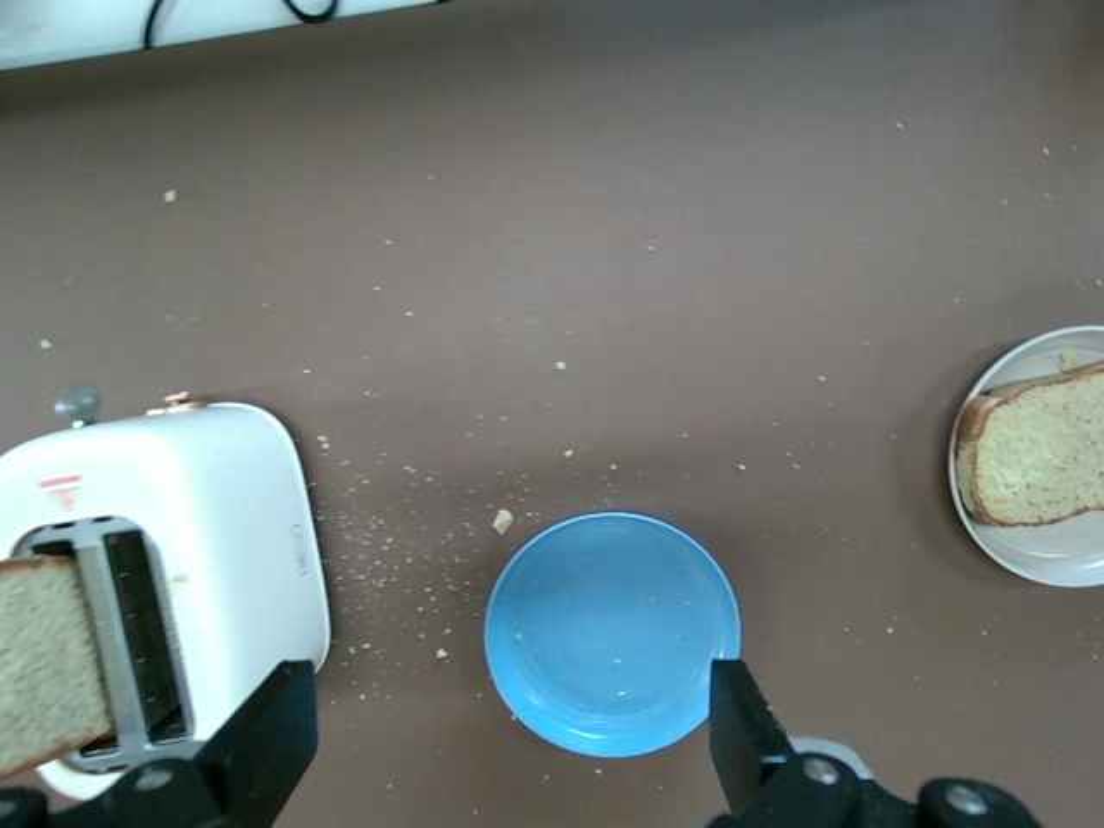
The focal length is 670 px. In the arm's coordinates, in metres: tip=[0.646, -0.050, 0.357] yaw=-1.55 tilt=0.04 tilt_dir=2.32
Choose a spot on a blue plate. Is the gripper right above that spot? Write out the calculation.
Blue plate: at (611, 613)
Going straight down, the gripper lands at: (560, 446)
Error right in the image ≈ 0.039 m
Error up in the image ≈ -0.134 m
Image right, in the arm's axes = (cos(yaw), sin(yaw)) = (cos(-1.55), sin(-1.55)) = (0.021, -1.000)
Image up, in the arm's axes = (-sin(yaw), cos(yaw)) = (1.000, 0.021)
Move = error right · image right + error up · image up = 0.039 · (0.021, -1.000) + (-0.134) · (1.000, 0.021) = (-0.133, -0.042) m
New position = tip + move = (0.646, -0.050) + (-0.133, -0.042) = (0.513, -0.092) m
Distance to move = √((-0.133)² + (-0.042)²) = 0.139 m
Lined up (within 0.02 m)? 0.139 ≥ 0.02, so no
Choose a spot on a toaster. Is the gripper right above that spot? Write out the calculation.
Toaster: at (178, 504)
Going straight down, the gripper lands at: (560, 446)
Error right in the image ≈ -0.212 m
Error up in the image ≈ -0.006 m
Image right, in the arm's axes = (cos(yaw), sin(yaw)) = (cos(-1.55), sin(-1.55)) = (0.021, -1.000)
Image up, in the arm's axes = (-sin(yaw), cos(yaw)) = (1.000, 0.021)
Move = error right · image right + error up · image up = -0.212 · (0.021, -1.000) + (-0.006) · (1.000, 0.021) = (-0.010, 0.212) m
New position = tip + move = (0.646, -0.050) + (-0.010, 0.212) = (0.636, 0.162) m
Distance to move = √((-0.010)² + 0.212²) = 0.212 m
Lined up (within 0.02 m)? 0.212 ≥ 0.02, so no
